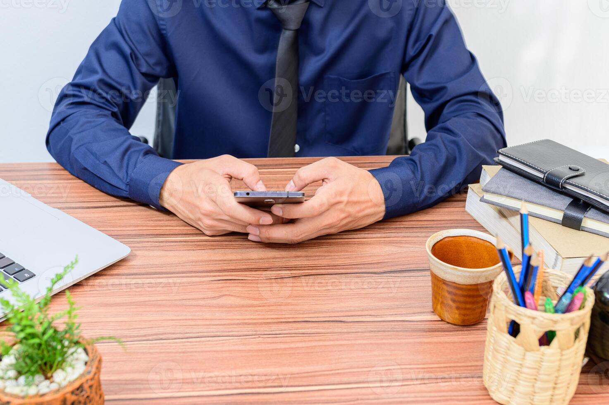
Input: Which is nearest the camera out of the colored pen near (509, 272) and the smartphone near (268, 198)?
Output: The colored pen.
Input: Now determine: the orange ceramic cup near (462, 274) or the shirt cuff near (397, 189), which is farther from the camera?
Output: The shirt cuff.
Input: Which is closest to the camera between the woven basket pencil holder near (525, 351) and the office chair near (168, 122)?
Output: The woven basket pencil holder.
Input: Answer this for the image: the spot at (325, 281) closer to the camera than the spot at (15, 44)? Return a boolean.
Output: True
Input: Determine whether the spot at (342, 217) is positioned at a distance of less than 59 cm from the camera. Return a boolean.
Output: False
Input: Is the separation between the spot at (103, 181) and the camera under 200 cm? Return a boolean.
Output: True
Input: From the orange ceramic cup near (462, 274), how far is the smartphone near (268, 198)? I need it in centimetres.
Output: 22 cm.
